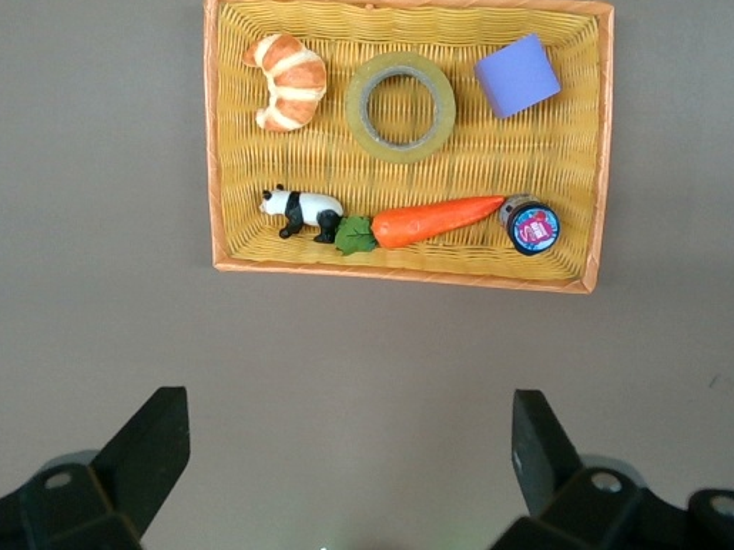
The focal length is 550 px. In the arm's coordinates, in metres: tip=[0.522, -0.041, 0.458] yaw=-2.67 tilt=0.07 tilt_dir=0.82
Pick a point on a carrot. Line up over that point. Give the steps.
Carrot: at (398, 228)
Spot straight below the gripper: (402, 226)
Offset right in the picture ≈ -0.005 m
Offset up in the picture ≈ -0.002 m
Picture right, in the arm's axes = (cos(yaw), sin(yaw)) = (cos(-2.67), sin(-2.67)) = (-0.891, -0.454)
Picture up, in the arm's axes = (-sin(yaw), cos(yaw)) = (0.454, -0.891)
Move = offset right * picture right + offset up * picture up = -0.005 * (-0.891, -0.454) + (-0.002) * (0.454, -0.891) = (0.004, 0.004) m
Goal = tip + move = (0.522, -0.041) + (0.004, 0.004) = (0.526, -0.037) m
Length of the move = sqrt(0.004^2 + 0.004^2) = 0.006 m
Already lined up (within 0.02 m)? 0.006 < 0.02, so yes
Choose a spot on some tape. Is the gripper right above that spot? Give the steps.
Tape: at (391, 64)
Spot straight below the gripper: (402, 226)
Offset right in the picture ≈ -0.008 m
Offset up in the picture ≈ 0.166 m
Picture right, in the arm's axes = (cos(yaw), sin(yaw)) = (cos(-2.67), sin(-2.67)) = (-0.891, -0.454)
Picture up, in the arm's axes = (-sin(yaw), cos(yaw)) = (0.454, -0.891)
Move = offset right * picture right + offset up * picture up = -0.008 * (-0.891, -0.454) + 0.166 * (0.454, -0.891) = (0.082, -0.144) m
Goal = tip + move = (0.522, -0.041) + (0.082, -0.144) = (0.604, -0.185) m
Length of the move = sqrt(0.082^2 + (-0.144)^2) = 0.166 m
Lined up (within 0.02 m)? 0.166 >= 0.02, so no
